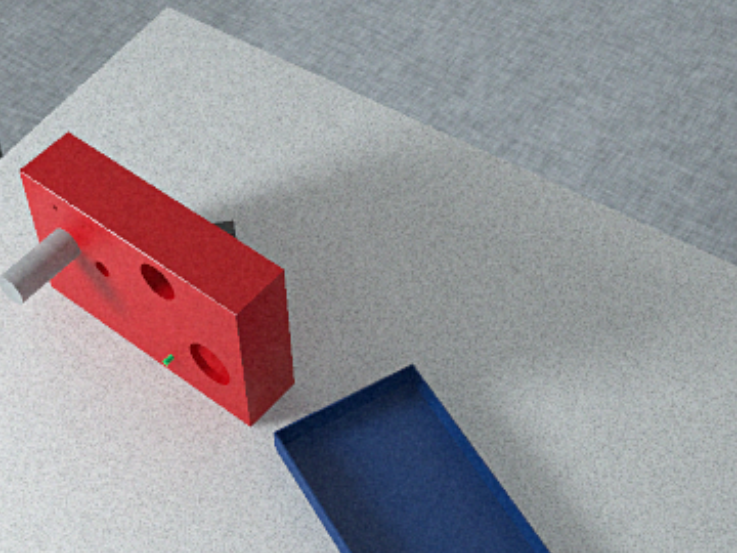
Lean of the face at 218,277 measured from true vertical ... 90 deg
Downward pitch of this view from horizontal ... 52 deg
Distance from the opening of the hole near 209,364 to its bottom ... 0.7cm
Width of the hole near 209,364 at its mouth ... 4.0cm
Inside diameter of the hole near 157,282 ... 3.4cm
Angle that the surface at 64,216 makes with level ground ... 89 deg
